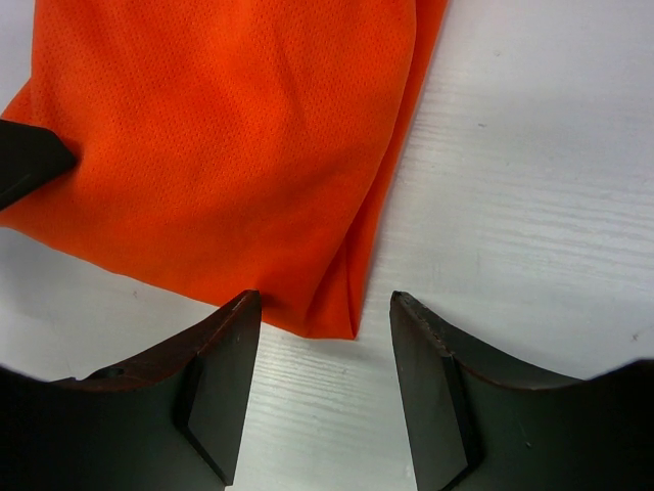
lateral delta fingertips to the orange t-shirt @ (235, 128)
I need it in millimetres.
Left 28 mm.
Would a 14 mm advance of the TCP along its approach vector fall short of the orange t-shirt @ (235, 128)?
Yes.
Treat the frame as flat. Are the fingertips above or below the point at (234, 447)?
Above.
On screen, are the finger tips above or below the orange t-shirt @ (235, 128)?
Below.
